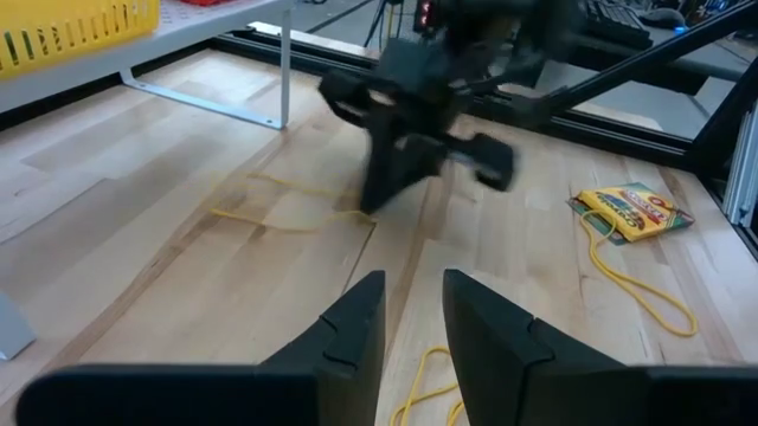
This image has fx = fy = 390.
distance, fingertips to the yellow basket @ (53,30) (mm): 199
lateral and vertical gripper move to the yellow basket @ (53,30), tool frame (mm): 159 to the left / 76 up
